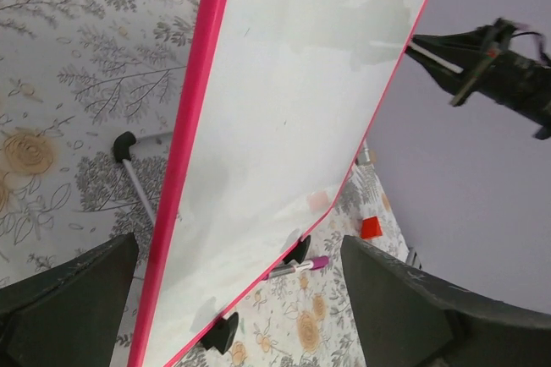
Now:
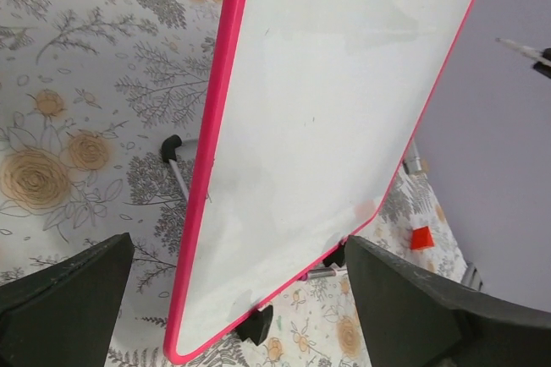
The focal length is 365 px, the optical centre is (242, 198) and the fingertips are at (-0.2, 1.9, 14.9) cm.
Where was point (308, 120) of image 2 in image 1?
[279, 123]
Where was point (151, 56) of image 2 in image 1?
[99, 42]
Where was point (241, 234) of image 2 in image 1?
[209, 236]
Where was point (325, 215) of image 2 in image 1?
[288, 212]
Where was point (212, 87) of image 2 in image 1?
[190, 88]
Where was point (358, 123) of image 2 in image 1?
[324, 123]
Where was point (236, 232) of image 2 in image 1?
[204, 234]
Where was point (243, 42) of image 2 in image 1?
[222, 43]
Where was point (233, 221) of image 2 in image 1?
[201, 222]
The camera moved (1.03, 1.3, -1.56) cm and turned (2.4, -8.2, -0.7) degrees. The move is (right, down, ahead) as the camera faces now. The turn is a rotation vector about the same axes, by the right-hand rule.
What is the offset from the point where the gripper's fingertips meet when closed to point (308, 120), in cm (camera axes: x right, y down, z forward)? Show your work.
In image 1: (279, 123)
Lens distortion: small
Without the rotation = (279, 123) rotated by (-2.4, 8.2, 0.7) degrees = (333, 138)
Shift in x = 333 − 308 = 25 px
Pixels from centre = 333 − 242 = 91 px
Depth = (focal length × move right − pixels from centre × move ahead) / shift = (365 × 1.03 − 91 × (-1.56)) / 25 = (375.95 − (-141.96)) / 25 = 517.91 / 25 = 20.7 cm
Right of the camera = (x − centre x) × depth / focal length = (308 − 242) × 20.7 / 365 = 3.7 cm
Down from the camera = (y − centre y) × depth / focal length = (120 − 198) × 20.7 / 365 = -4.4 cm
Offset = (right, down, depth) − fingertips = (3.7, -4.4, 20.7) − (-0.2, 1.9, 14.9) = (3.9, -6.3, 5.8) cm
Between the fingers? no
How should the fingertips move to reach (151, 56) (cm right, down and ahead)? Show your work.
In image 1: (99, 42)
Lens distortion: small
Without the rotation = (99, 42) rotated by (-2.4, 8.2, 0.7) degrees = (160, 65)
Shift in x = 160 − 151 = 9 px, too small to triangulate
Depth ≈ 31.9 cm
Right of the camera = (x − centre x) × depth / focal length = (151 − 242) × 31.9 / 365 = -8.0 cm
Down from the camera = (y − centre y) × depth / focal length = (56 − 198) × 31.9 / 365 = -12.4 cm
Offset = (right, down, depth) − fingertips = (-8.0, -12.4, 31.9) − (-0.2, 1.9, 14.9) = (-7.8, -14.3, 17.0) cm
Between the fingers? no
